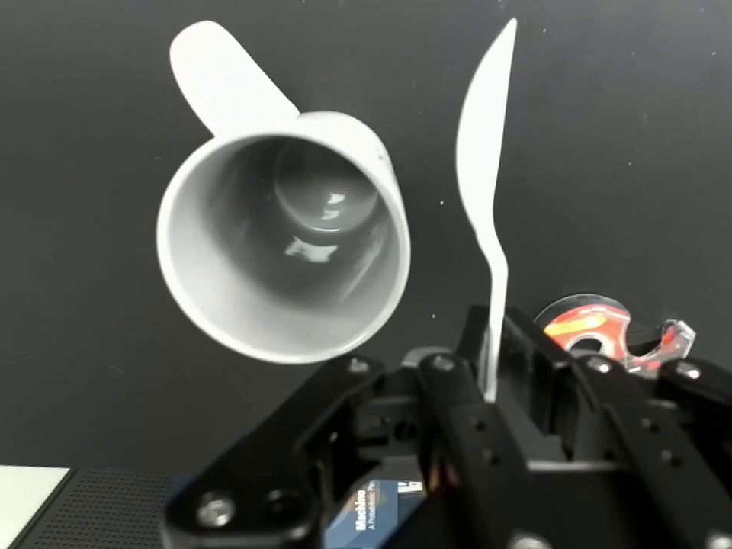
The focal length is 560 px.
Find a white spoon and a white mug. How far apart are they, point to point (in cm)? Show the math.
White spoon: at (486, 101), depth: about 14.0 cm
White mug: at (282, 233), depth: about 29.4 cm
Gap in the image plane: about 8.5 cm
Depth gap = 29.4 - 14.0 = 15.4 cm
Straight-line distance = sqrt(gap in the image plane^2 + depth gap^2) = sqrt(8.5^2 + 15.4^2) = 17.6 cm
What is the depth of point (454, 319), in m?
0.33
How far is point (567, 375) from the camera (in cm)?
13.6
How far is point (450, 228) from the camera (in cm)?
31.4
